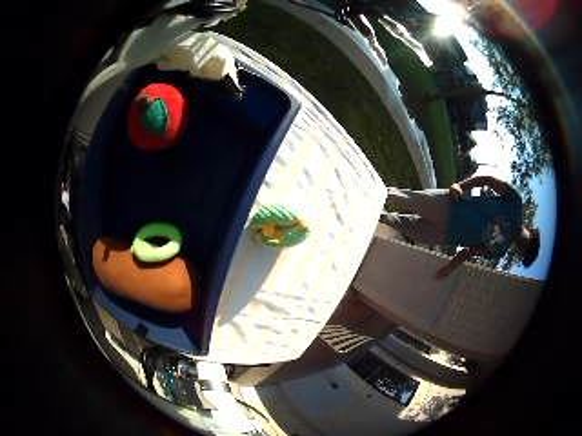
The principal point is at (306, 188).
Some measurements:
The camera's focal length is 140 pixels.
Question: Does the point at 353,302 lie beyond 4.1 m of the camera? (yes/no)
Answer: No

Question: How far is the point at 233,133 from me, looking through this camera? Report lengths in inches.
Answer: Looks like 7.2 in.

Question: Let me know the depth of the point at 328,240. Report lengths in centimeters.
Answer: Around 31.1 cm.

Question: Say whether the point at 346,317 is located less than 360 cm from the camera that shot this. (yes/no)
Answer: Yes

